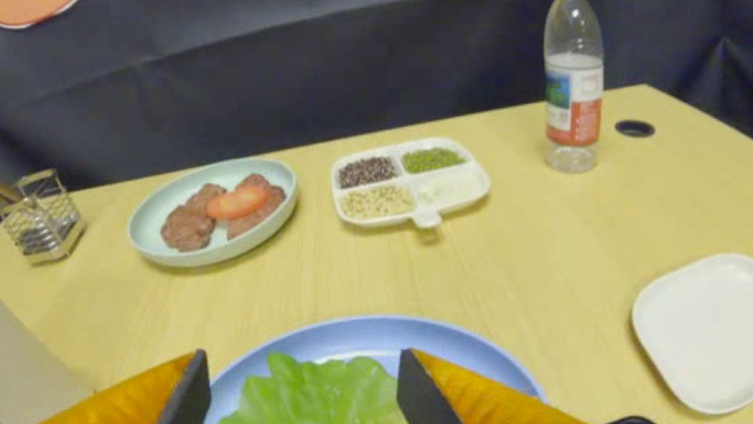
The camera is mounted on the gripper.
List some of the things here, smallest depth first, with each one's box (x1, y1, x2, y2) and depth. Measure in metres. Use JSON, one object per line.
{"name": "white divided tray", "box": [329, 138, 491, 229], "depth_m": 0.429}
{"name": "cooked meat patty", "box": [160, 183, 226, 251], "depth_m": 0.475}
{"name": "tomato slice", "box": [206, 186, 267, 221], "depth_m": 0.491}
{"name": "light blue oval plate", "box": [127, 158, 297, 268], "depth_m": 0.494}

